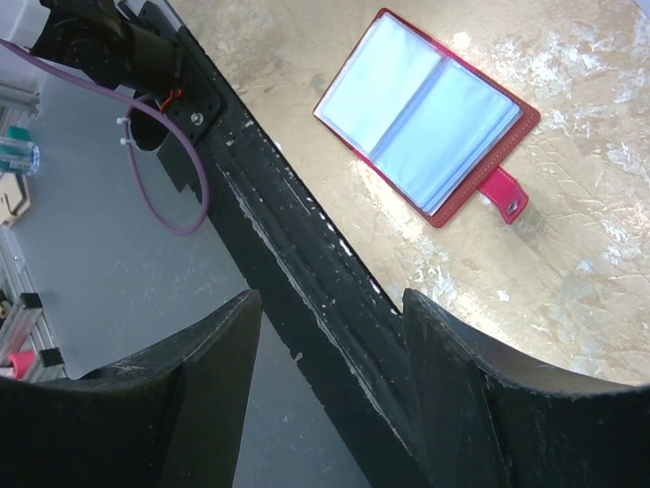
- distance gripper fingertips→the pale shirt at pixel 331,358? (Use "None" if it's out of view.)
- None
